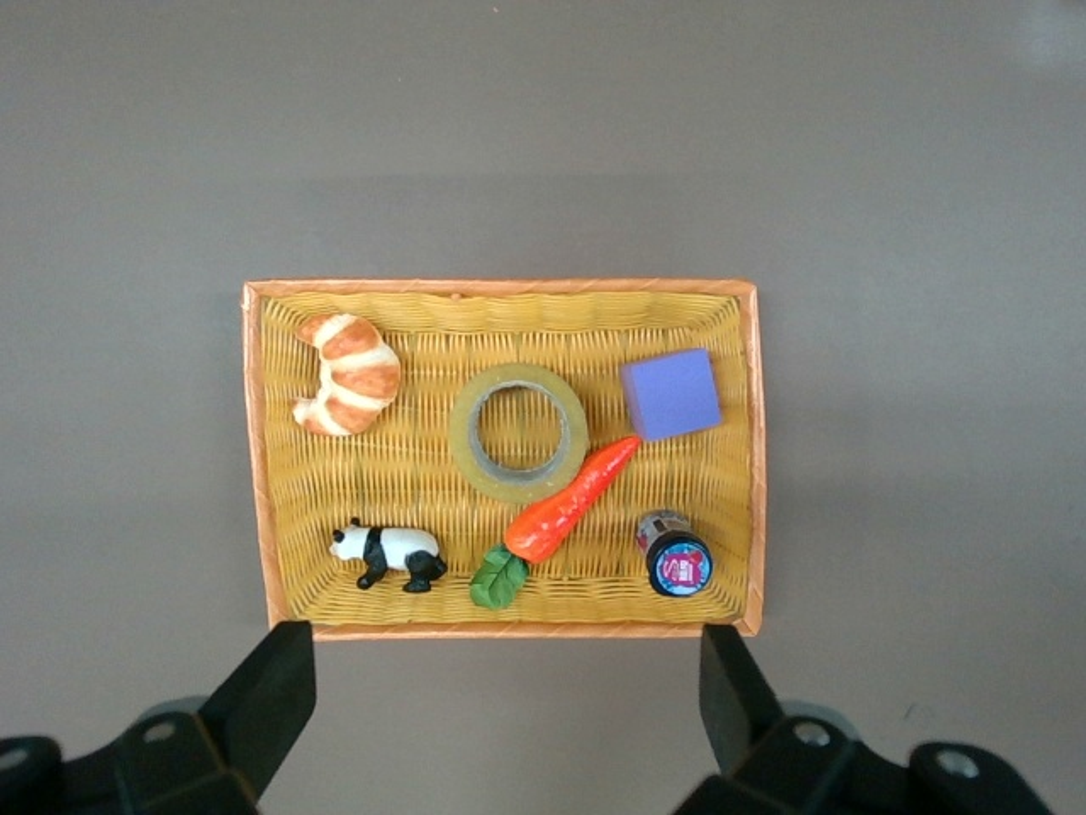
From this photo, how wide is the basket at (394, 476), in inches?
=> Something like 10.9 in.
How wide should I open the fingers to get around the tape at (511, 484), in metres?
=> 0.110 m or so.
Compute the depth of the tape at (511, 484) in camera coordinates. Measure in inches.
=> The camera is 20.7 in from the tape at (511, 484).
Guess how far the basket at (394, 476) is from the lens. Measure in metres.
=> Looks like 0.570 m.
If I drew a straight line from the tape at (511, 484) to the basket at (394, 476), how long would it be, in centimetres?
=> The distance is about 11.3 cm.
